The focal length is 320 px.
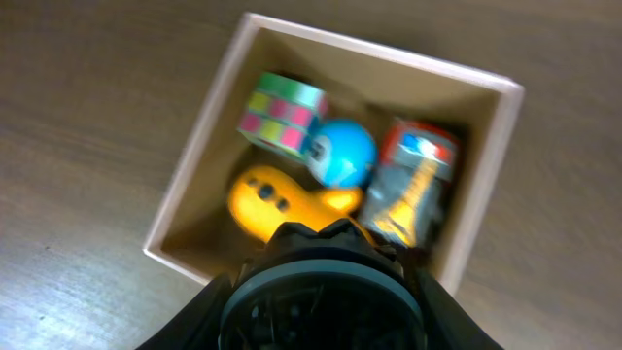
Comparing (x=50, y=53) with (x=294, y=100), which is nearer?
(x=294, y=100)

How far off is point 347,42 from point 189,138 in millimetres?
204

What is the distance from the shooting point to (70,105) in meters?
0.376

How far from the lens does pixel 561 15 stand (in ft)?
0.973

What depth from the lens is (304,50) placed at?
244 mm

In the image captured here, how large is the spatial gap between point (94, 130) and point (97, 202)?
0.085m

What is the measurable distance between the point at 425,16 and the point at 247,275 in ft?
1.103

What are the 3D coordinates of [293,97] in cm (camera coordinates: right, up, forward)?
(-1.3, 6.3, 26.3)

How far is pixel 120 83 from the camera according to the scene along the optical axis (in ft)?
1.213

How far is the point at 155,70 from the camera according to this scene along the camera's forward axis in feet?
1.196

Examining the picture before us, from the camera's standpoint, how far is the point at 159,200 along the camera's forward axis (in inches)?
13.04

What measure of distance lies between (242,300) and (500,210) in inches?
10.67

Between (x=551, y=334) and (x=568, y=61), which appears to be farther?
(x=568, y=61)

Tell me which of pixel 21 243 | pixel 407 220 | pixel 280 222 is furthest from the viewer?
pixel 21 243

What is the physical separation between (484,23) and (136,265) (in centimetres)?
42.6

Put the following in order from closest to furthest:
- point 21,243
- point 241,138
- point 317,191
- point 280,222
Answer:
point 280,222 < point 241,138 < point 317,191 < point 21,243

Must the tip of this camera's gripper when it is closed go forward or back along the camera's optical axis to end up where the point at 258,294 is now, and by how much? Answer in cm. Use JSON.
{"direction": "back", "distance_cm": 2.6}

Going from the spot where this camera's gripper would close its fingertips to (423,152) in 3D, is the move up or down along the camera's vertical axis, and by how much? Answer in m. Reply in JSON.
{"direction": "up", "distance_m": 0.050}

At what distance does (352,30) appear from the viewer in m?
0.331

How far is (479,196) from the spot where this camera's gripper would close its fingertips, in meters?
0.139

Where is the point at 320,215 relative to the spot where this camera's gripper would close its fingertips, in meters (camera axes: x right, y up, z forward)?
(0.009, 0.004, 0.145)

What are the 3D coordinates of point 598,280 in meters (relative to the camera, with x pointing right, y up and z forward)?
(0.233, -0.085, 0.251)

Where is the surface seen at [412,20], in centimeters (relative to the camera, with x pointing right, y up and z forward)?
(10.7, 15.7, 32.2)

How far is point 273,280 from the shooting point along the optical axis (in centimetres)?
6.9

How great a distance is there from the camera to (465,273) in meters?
0.269

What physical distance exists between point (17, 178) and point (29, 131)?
5.8 centimetres

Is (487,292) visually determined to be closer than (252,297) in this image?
No
